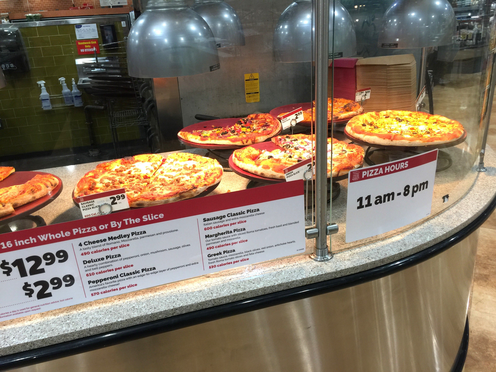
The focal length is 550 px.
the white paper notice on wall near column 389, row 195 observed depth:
1.6 m
